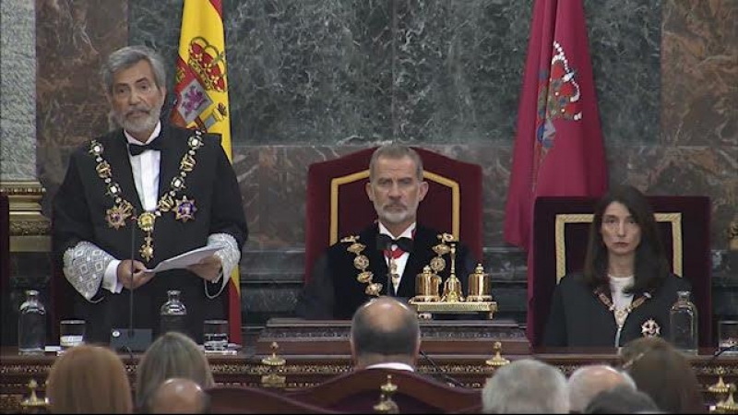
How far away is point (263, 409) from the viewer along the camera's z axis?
11.2 meters

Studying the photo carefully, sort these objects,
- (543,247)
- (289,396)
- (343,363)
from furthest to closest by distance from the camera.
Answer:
1. (543,247)
2. (343,363)
3. (289,396)

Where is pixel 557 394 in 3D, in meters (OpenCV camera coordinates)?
(0.49, 0.49, 10.72)

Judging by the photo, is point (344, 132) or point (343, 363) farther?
point (344, 132)

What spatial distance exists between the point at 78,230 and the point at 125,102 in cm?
56

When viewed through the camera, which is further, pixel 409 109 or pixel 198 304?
pixel 409 109

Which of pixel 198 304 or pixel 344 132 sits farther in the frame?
pixel 344 132

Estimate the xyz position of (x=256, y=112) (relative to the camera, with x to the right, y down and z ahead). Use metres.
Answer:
(-0.55, -0.46, 20.03)

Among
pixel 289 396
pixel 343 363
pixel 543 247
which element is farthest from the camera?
pixel 543 247

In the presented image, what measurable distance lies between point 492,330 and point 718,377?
3.08ft

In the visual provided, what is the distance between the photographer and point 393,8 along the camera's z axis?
2003 cm

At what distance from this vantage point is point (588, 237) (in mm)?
18219

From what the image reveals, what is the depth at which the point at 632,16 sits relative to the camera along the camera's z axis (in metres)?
19.9

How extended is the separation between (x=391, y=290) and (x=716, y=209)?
9.47 ft

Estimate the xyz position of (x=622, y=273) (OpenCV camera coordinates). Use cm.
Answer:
(106, 28, 1725)

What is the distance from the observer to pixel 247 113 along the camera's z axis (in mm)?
20031

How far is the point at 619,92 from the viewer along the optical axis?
19.9 meters

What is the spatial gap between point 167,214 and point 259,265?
2763 mm

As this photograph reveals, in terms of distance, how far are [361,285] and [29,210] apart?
88.3 inches

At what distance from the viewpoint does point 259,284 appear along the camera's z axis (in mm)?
19719

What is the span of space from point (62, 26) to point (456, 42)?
6.27 ft

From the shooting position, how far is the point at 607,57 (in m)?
19.9

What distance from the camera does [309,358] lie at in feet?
50.0
